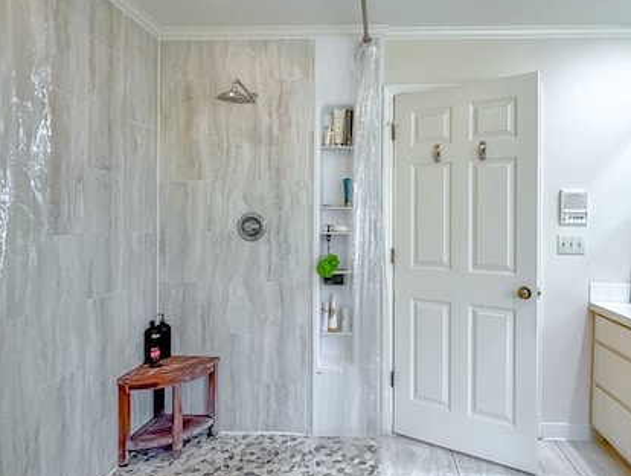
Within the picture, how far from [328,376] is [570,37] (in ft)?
7.98

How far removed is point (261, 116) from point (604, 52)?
2.03 m

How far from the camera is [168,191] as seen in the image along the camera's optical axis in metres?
2.49

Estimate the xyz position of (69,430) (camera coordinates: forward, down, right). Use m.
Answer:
(1.81, 0.82, -1.05)

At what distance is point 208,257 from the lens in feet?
8.15

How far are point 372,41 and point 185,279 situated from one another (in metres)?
1.78

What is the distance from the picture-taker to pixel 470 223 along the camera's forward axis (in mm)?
2190

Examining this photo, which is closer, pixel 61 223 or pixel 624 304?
pixel 61 223

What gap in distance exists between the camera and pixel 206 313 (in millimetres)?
2489

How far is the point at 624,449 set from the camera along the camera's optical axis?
202cm

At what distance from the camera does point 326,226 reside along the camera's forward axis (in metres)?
2.48

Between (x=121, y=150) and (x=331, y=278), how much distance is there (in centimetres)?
133

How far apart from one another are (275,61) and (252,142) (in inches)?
19.6

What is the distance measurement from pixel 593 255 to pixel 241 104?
2233 millimetres

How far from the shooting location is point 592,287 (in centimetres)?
234

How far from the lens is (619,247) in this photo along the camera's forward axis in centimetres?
232

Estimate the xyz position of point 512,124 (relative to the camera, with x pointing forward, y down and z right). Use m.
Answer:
(2.06, -0.58, 1.01)

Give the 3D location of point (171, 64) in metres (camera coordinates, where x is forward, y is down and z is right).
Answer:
(2.48, -1.04, -0.86)

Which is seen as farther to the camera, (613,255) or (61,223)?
(613,255)

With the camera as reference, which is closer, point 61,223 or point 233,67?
point 61,223

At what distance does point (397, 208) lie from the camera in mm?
2419
